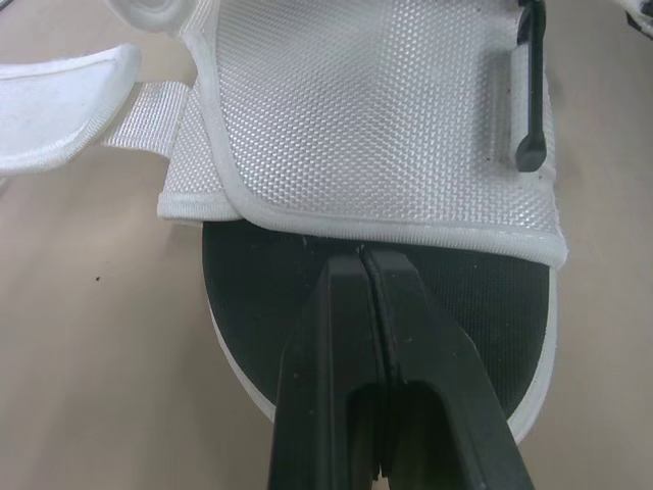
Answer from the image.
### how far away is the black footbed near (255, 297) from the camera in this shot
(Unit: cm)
Around 9.6 cm.

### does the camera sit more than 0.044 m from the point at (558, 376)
Yes.

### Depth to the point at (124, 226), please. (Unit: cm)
Around 16.0 cm.

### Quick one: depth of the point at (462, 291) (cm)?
Around 8.7 cm.

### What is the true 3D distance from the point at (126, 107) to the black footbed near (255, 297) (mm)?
Around 78 mm.

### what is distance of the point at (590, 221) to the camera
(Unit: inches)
Around 4.4 in.

